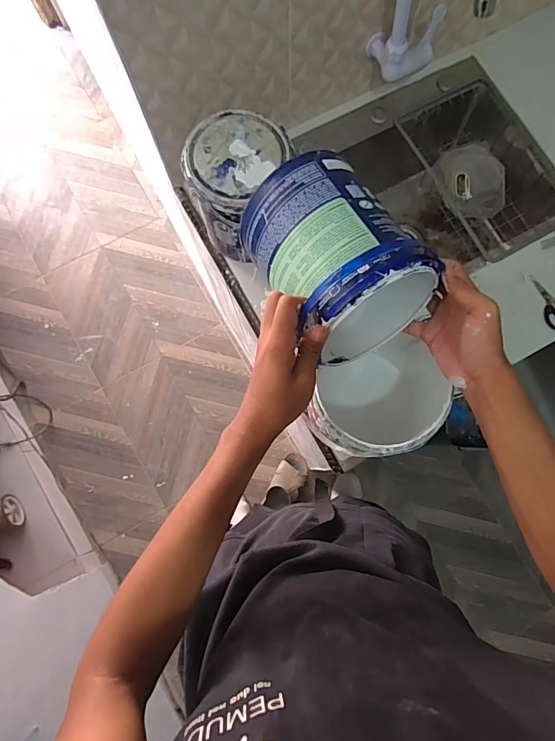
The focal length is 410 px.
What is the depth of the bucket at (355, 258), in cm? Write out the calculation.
Endpoints: (274, 171), (398, 334)
True span ≈ 22.5 cm
Apparent span = sqrt((398 - 274)^2 + (334 - 171)^2) = 205 px
Distance = focal length * true span / apparent span = 410 * 22.5 / 205 = 45.0 cm
